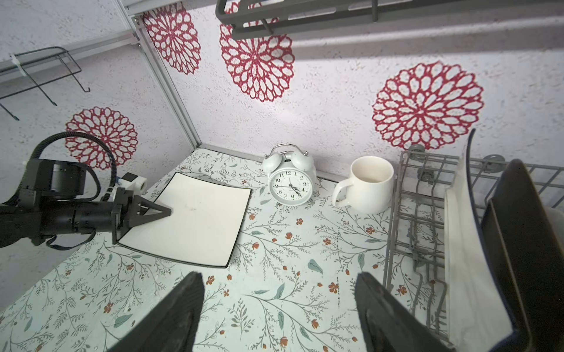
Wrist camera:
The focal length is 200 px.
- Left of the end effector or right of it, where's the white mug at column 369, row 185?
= right
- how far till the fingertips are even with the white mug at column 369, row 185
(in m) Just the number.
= 0.27
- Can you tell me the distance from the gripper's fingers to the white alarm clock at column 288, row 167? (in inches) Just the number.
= 13
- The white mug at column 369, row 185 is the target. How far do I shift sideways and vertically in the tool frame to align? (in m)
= right 0.17 and down 0.10
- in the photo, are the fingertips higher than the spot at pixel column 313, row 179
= no
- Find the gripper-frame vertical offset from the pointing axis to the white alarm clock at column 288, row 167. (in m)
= down 0.09
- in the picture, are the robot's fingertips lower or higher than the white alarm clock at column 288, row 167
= lower
